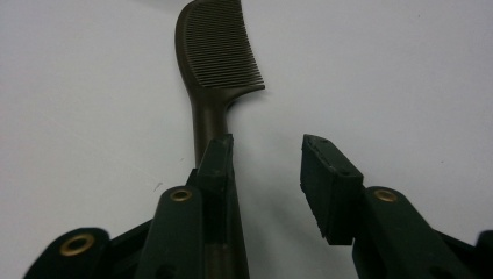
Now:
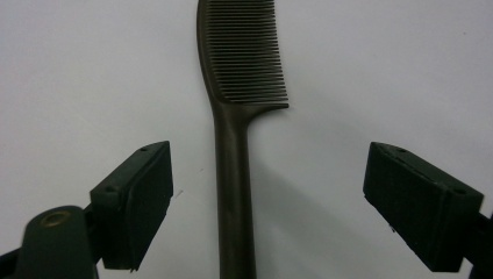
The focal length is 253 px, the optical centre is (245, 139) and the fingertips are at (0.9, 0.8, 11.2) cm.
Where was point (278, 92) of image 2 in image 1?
[253, 76]
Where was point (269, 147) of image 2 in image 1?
[249, 127]
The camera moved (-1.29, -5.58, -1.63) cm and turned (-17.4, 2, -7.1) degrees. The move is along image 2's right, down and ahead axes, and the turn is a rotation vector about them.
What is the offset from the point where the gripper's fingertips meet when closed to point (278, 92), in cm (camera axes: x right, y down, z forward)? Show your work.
Match in image 1: (253, 76)
Lens distortion: small
Without the rotation = (253, 76) rotated by (17.4, -2, 7.1) degrees = (259, -14)
Disparity in y = -14 − 92 = -106 px
Pixels from centre = -14 − 139 = -153 px
Depth = (focal length × move down − pixels from centre × move ahead) / disparity = (253 × (-5.58) − (-153) × (-1.63)) / (-106) = (-1411.74 − 249.39) / (-106) = -1661.13 / (-106) = 15.7 cm
Right of the camera = (x − centre x) × depth / focal length = (278 − 245) × 15.7 / 253 = 2.0 cm
Down from the camera = (y − centre y) × depth / focal length = (92 − 139) × 15.7 / 253 = -2.9 cm
From the fingertips = (right, down, depth) − fingertips = (2.0, -2.9, 15.7) − (0.9, 0.8, 11.2) = (1.1, -3.7, 4.5) cm
Between the fingers? no
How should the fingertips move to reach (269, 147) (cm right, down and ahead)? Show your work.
Match in image 1: (249, 127)
Lens distortion: small
Without the rotation = (249, 127) rotated by (17.4, -2, 7.1) degrees = (247, 47)
Disparity in y = 47 − 147 = -100 px
Pixels from centre = 47 − 139 = -92 px
Depth = (focal length × move down − pixels from centre × move ahead) / disparity = (253 × (-5.58) − (-92) × (-1.63)) / (-100) = (-1411.74 − 149.96) / (-100) = -1561.7 / (-100) = 15.6 cm
Right of the camera = (x − centre x) × depth / focal length = (269 − 245) × 15.6 / 253 = 1.5 cm
Down from the camera = (y − centre y) × depth / focal length = (147 − 139) × 15.6 / 253 = 0.5 cm
From the fingertips = (right, down, depth) − fingertips = (1.5, 0.5, 15.6) − (0.9, 0.8, 11.2) = (0.6, -0.3, 4.4) cm
Between the fingers? no
